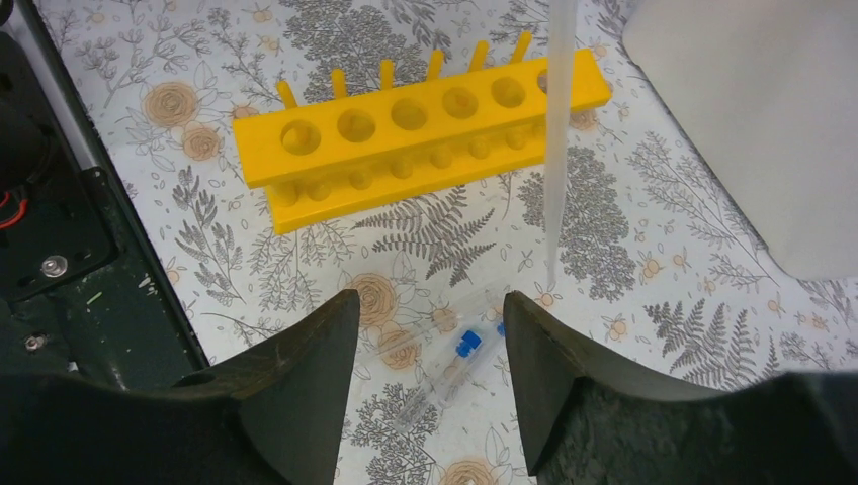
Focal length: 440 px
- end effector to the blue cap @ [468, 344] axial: 0.06 meters
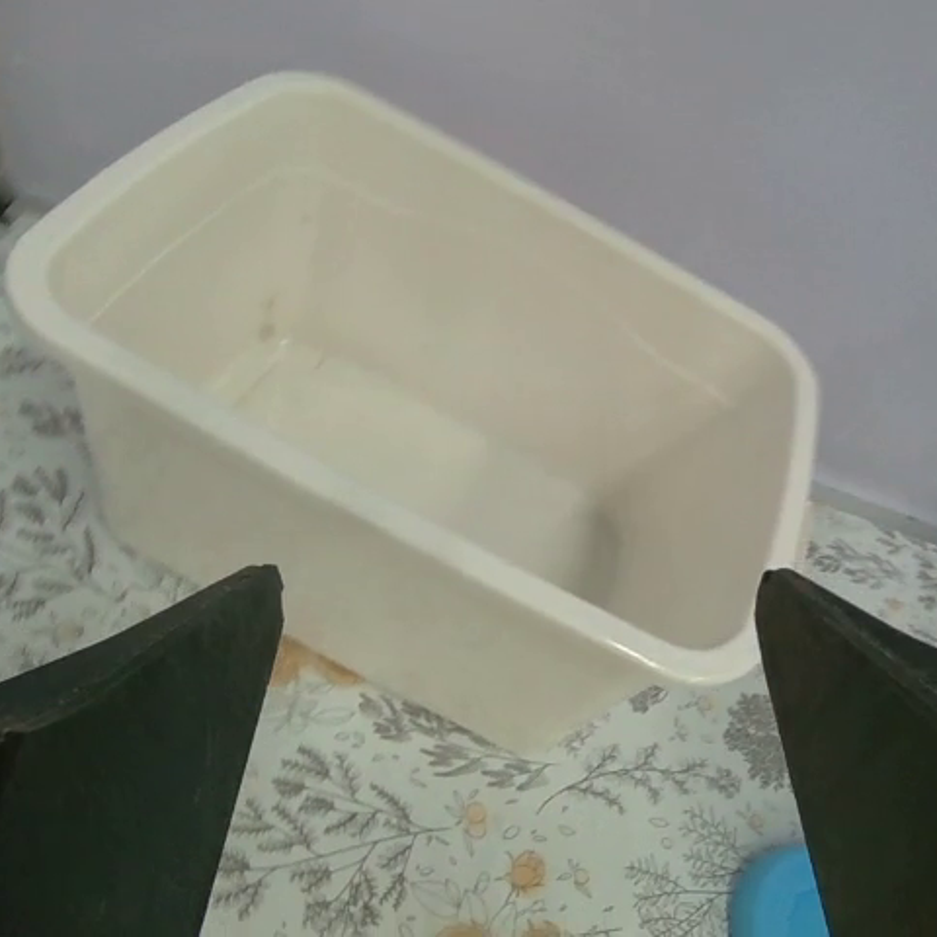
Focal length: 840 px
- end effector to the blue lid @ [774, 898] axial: 0.03 meters
